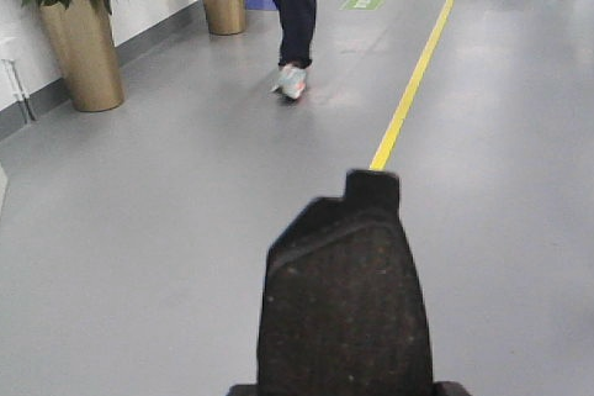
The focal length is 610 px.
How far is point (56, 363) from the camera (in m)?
1.57
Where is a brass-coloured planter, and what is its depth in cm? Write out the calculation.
Location: (79, 30)
Opposite edges: (58, 61), (115, 50)
Apparent span = √((115 - 58)² + (61 - 50)²) = 58 px
True span ≈ 25.7 cm
Distance = focal length × true span / apparent span = 610 × 25.7 / 58 = 270.3 cm
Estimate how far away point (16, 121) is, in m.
2.76
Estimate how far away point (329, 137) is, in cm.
265.0
